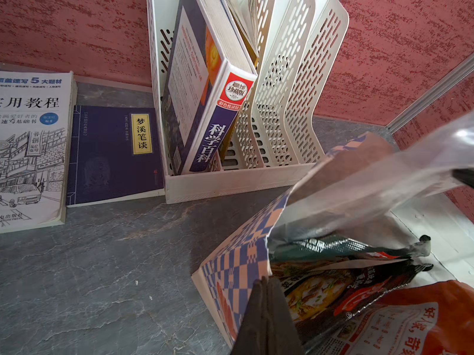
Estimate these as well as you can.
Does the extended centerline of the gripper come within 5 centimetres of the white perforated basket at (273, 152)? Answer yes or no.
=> no
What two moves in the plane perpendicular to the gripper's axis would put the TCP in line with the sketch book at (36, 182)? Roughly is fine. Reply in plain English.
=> The sideways and vertical offset from the gripper's axis to the sketch book at (36, 182) is 32 centimetres to the left and 5 centimetres down.
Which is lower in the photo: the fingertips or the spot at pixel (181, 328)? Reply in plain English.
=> The spot at pixel (181, 328) is lower in the photo.
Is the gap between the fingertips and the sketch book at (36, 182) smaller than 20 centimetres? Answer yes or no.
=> no
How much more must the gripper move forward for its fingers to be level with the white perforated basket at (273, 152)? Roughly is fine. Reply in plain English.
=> The white perforated basket at (273, 152): 41 centimetres.
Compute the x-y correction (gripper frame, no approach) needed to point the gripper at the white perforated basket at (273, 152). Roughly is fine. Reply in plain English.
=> Move 2 centimetres to the right and 9 centimetres down.
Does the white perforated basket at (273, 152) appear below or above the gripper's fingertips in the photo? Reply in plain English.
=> The white perforated basket at (273, 152) appears above the gripper's fingertips in the photo.
